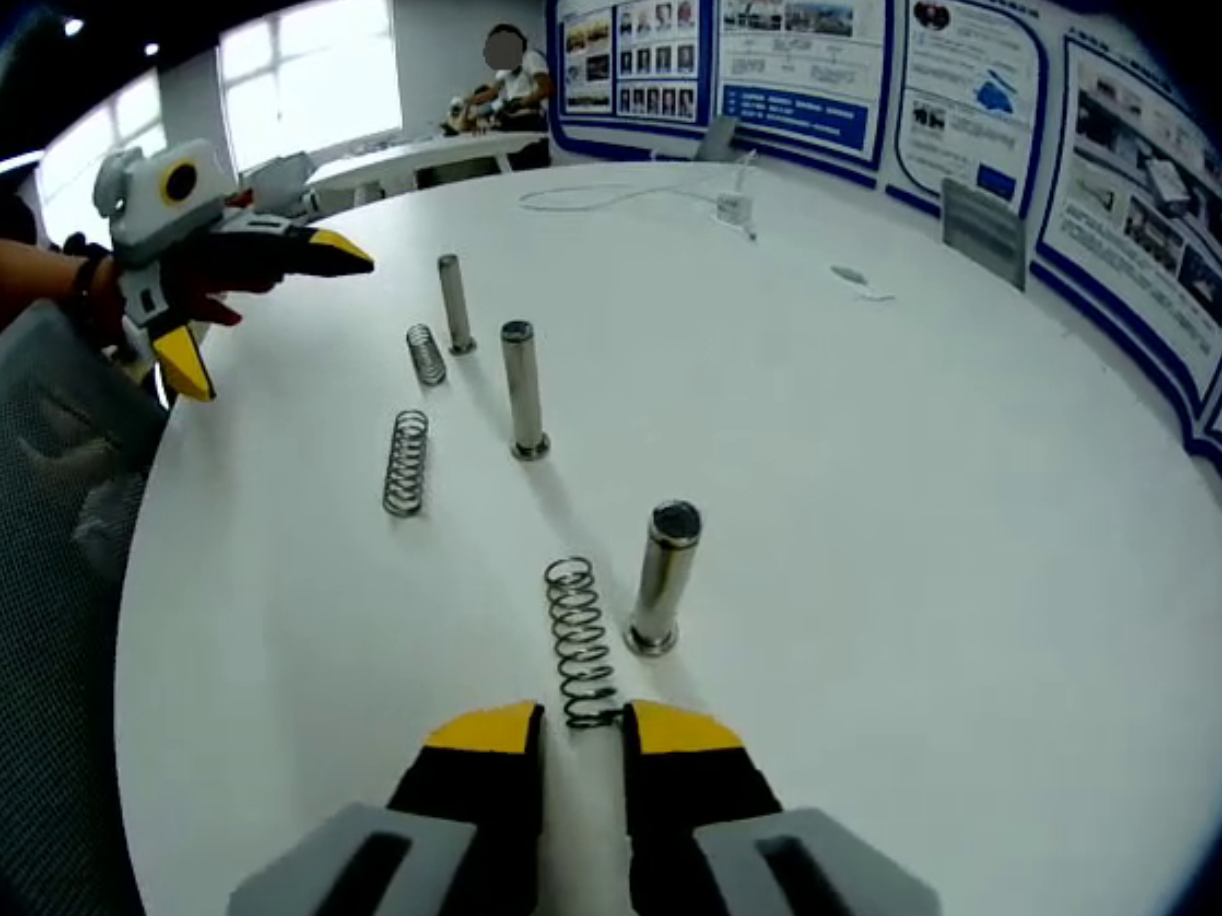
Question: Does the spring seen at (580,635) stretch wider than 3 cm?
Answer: No.

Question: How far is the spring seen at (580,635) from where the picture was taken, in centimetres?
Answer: 13.9

